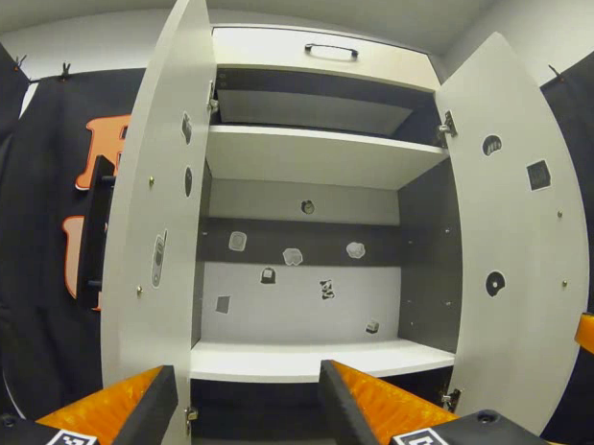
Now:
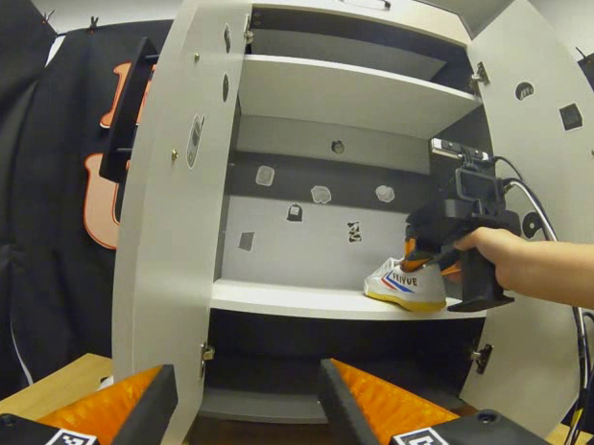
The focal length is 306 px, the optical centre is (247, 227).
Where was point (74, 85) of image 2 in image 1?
[49, 140]
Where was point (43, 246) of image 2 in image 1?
[29, 304]
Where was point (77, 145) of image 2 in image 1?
[54, 205]
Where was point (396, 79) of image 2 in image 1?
[362, 142]
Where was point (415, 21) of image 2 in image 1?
[381, 70]
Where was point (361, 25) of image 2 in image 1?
[327, 80]
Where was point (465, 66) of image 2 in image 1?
[433, 115]
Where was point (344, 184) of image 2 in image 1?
[314, 244]
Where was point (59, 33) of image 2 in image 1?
[31, 80]
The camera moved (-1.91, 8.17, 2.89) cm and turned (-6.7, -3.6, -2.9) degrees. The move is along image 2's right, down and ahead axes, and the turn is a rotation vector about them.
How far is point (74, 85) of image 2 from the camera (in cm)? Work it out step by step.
Match in image 1: (49, 140)
Lens distortion: too large to triangulate
Estimated depth: about 84.7 cm
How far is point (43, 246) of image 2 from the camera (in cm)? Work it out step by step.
Match in image 1: (29, 304)
Lens distortion: too large to triangulate
Estimated depth: about 79.9 cm
